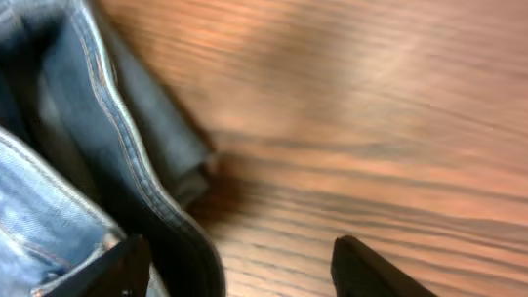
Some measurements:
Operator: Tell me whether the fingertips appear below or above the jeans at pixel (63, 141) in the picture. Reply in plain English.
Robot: The fingertips appear below the jeans at pixel (63, 141) in the picture.
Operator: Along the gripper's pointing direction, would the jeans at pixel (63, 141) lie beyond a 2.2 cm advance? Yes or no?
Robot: yes
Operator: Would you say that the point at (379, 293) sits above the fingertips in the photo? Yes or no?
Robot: No.
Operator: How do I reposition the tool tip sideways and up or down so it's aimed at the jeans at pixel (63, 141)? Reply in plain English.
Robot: Slide 7.6 cm to the left and 1.3 cm up.
